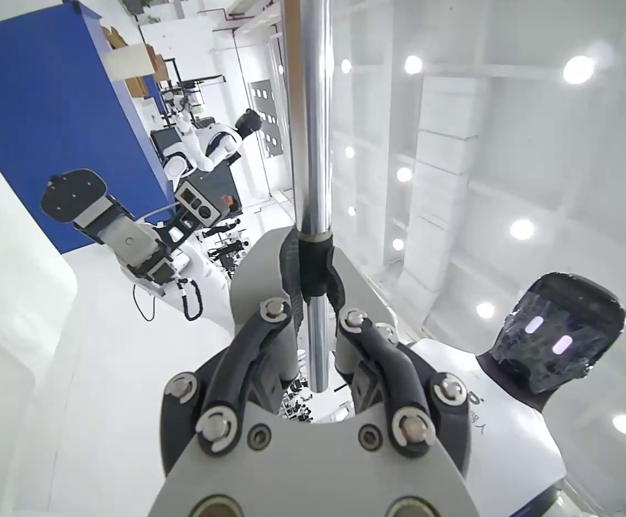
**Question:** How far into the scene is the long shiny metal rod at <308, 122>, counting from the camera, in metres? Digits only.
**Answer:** 0.09

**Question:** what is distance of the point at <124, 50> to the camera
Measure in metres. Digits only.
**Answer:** 0.66

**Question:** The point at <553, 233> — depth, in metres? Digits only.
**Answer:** 3.74

